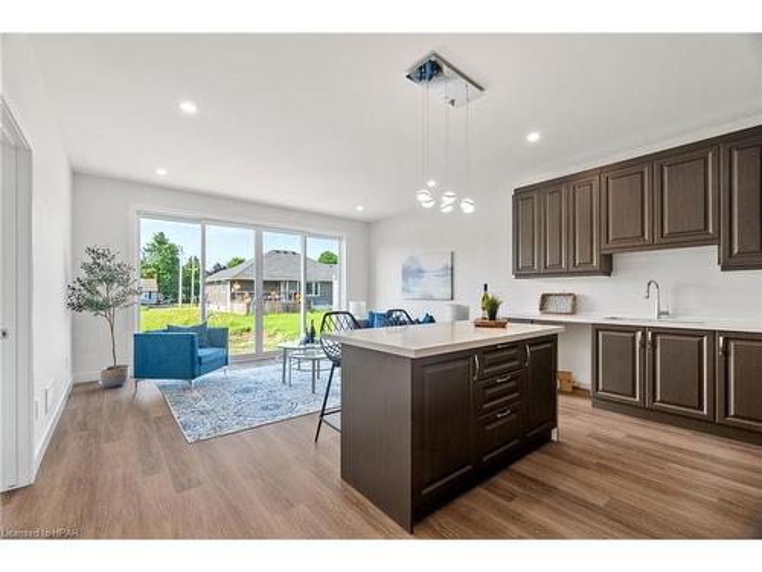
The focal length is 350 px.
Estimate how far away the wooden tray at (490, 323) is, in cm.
263.7
